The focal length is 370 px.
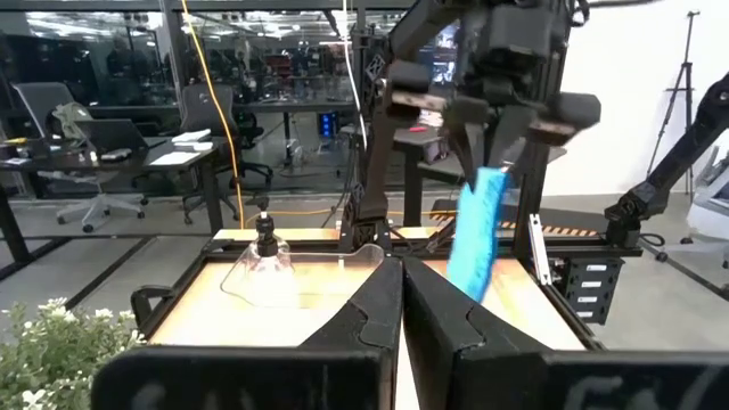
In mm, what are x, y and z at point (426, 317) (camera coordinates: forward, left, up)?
(74, -12, -22)

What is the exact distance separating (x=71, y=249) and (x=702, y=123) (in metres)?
3.205

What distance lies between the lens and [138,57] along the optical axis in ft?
10.405

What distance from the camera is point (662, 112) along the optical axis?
3.057 meters

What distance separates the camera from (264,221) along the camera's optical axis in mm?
584

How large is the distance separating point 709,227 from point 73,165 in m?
3.594

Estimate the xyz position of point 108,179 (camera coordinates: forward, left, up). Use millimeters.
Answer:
(3187, 2257, 263)

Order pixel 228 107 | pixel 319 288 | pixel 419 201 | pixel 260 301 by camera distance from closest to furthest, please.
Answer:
pixel 260 301
pixel 319 288
pixel 419 201
pixel 228 107

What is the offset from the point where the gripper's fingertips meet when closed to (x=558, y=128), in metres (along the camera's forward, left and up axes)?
(0.227, -0.165, 0.094)

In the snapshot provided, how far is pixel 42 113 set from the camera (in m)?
2.753

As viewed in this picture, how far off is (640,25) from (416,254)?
3.204 m

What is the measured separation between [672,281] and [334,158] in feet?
9.052

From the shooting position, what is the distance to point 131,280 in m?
2.099

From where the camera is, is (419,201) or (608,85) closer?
(419,201)

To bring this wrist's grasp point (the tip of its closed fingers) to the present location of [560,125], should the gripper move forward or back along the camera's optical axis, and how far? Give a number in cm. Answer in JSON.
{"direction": "forward", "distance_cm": 22.3}

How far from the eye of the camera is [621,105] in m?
3.040

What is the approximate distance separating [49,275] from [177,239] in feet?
2.343

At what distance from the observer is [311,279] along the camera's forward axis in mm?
779

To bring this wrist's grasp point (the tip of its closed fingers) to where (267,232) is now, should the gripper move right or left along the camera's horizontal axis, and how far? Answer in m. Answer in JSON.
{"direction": "left", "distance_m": 0.162}

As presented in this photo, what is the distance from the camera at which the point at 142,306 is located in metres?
0.678

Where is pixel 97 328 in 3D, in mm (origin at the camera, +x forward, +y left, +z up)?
(350, 260, -114)

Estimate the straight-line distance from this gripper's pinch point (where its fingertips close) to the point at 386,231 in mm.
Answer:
753

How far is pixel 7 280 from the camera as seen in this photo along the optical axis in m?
2.113

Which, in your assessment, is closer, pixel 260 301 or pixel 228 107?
pixel 260 301

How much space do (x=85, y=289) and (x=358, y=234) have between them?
6.455ft

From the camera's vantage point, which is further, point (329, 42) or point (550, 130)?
point (329, 42)

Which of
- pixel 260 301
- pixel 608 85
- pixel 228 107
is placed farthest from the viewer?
pixel 608 85
